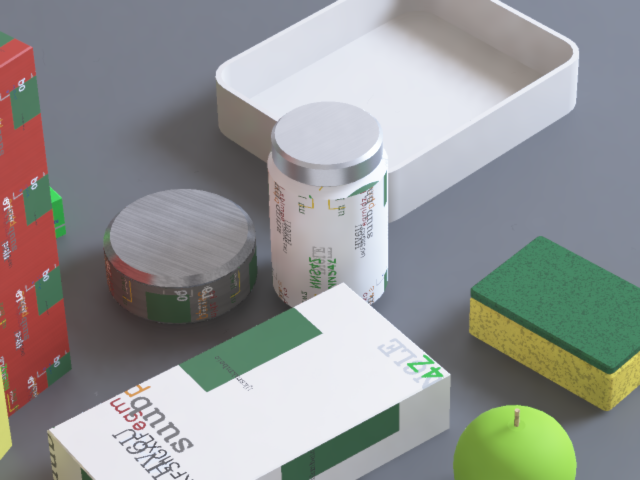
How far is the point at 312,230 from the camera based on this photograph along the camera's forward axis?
122.0cm

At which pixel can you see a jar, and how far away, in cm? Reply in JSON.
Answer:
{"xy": [328, 202], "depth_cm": 120.6}

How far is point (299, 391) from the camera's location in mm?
1163

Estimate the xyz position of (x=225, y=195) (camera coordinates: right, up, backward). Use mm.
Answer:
(-56, 26, -1351)

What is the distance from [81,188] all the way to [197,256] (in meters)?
0.135

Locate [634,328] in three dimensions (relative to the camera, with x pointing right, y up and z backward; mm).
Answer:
(166, -47, -1204)

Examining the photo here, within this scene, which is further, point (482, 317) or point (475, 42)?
point (475, 42)

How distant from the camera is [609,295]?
1225 mm

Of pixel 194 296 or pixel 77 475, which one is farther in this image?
pixel 194 296

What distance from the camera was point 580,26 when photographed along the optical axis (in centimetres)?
147.9

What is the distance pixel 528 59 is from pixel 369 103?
0.107m

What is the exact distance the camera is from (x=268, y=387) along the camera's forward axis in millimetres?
1165

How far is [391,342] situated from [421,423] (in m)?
0.046

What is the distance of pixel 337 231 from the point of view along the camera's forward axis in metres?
1.219

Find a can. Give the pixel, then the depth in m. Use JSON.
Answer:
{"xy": [180, 256], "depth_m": 1.254}

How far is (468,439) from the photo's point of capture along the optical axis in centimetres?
112.3

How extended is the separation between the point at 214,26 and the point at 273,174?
29.0 centimetres

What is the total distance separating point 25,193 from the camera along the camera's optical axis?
114.3 centimetres

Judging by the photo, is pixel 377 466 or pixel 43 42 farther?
pixel 43 42
